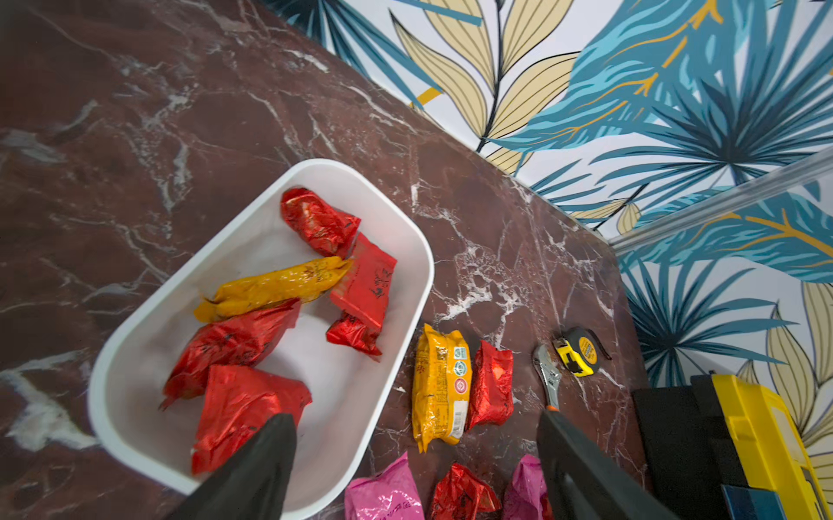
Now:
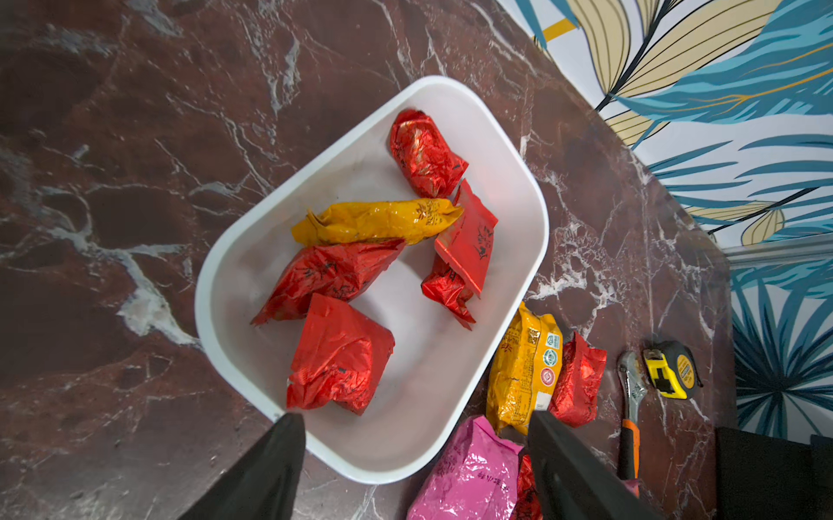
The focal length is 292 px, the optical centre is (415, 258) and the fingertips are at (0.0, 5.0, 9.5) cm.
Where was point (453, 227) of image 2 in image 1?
[346, 277]
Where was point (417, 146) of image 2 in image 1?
[307, 215]
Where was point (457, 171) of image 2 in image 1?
[350, 227]
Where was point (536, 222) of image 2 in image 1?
[423, 258]
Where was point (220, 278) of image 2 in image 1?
[116, 373]
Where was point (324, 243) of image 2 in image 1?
[221, 318]
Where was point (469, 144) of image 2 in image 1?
[358, 203]
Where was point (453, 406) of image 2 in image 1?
[362, 435]
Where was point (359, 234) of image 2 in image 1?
[252, 304]
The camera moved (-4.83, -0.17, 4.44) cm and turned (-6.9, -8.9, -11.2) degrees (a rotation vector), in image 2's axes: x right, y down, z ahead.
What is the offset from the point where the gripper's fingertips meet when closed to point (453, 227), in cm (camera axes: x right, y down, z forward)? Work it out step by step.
In image 1: (346, 277)
Lens distortion: small
Without the rotation = (346, 277) rotated by (6.9, 8.9, 11.2) degrees = (393, 233)
Parallax in x = 393 - 453 = -60 px
Pixels from centre = 393 - 415 = -22 px
Depth = (focal length * move right - pixels from centre * move ahead) / parallax = (292 * (-4.83) - (-22) * 4.44) / (-60) = (-1410.36 - (-97.68)) / (-60) = -1312.68 / (-60) = 21.9 cm
Right of the camera = (x - centre x) * depth / focal length = (453 - 415) * 21.9 / 292 = 2.8 cm
Down from the camera = (y - centre y) * depth / focal length = (227 - 258) * 21.9 / 292 = -2.3 cm
From the fingertips = (right, down, depth) - fingertips = (2.8, -2.3, 21.9) - (0.0, 5.0, 9.5) = (2.8, -7.3, 12.4) cm
Between the fingers? no
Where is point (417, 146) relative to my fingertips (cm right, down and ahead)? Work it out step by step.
In image 1: (307, 215)
Lens distortion: small
Without the rotation = (307, 215) rotated by (6.9, 8.9, 11.2) degrees = (367, 165)
Parallax in x = 367 - 417 = -50 px
Pixels from centre = 367 - 415 = -48 px
Depth = (focal length * move right - pixels from centre * move ahead) / parallax = (292 * (-4.83) - (-48) * 4.44) / (-50) = (-1410.36 - (-213.12)) / (-50) = -1197.24 / (-50) = 23.9 cm
Right of the camera ~ 0.2 cm
Down from the camera ~ -8.6 cm
From the fingertips = (right, down, depth) - fingertips = (0.2, -8.6, 23.9) - (0.0, 5.0, 9.5) = (0.2, -13.6, 14.4) cm
Between the fingers? no
